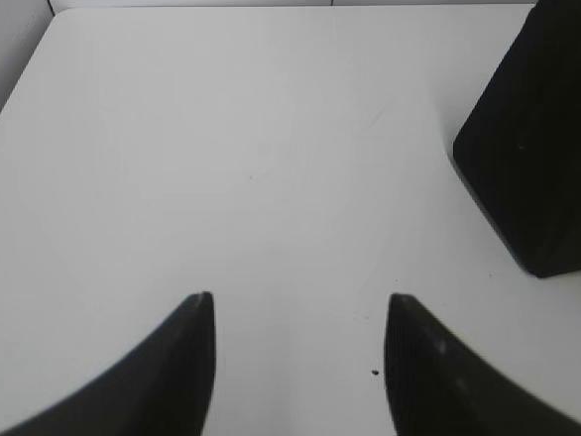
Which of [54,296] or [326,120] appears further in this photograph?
[326,120]

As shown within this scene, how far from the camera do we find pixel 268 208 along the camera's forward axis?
434mm

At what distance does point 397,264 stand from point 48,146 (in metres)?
0.35

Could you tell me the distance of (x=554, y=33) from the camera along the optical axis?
0.32 meters

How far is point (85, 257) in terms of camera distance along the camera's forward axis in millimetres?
398

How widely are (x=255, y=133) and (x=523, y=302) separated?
0.955 ft

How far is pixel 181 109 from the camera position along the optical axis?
20.66 inches

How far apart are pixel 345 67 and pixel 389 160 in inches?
6.45

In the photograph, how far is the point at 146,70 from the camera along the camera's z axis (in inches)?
22.46

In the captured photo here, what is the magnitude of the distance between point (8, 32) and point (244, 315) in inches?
18.07

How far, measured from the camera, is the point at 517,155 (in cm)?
38.4

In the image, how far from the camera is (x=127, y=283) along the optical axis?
0.38 metres

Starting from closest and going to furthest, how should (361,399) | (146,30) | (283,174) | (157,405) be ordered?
(157,405) < (361,399) < (283,174) < (146,30)

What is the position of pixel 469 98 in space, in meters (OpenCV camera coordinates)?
(0.200, -0.134, 0.543)

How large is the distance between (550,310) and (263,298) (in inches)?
8.57

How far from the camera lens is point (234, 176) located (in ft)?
1.50

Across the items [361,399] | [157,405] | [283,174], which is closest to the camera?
[157,405]

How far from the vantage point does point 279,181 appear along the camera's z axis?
456 mm

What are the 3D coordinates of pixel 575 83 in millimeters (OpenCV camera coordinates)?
(186, -88, 316)

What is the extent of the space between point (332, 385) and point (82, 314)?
189mm

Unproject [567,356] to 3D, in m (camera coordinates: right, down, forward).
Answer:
(0.196, 0.097, 0.349)

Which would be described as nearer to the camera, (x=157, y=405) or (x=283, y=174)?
(x=157, y=405)

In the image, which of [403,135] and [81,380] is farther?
[403,135]
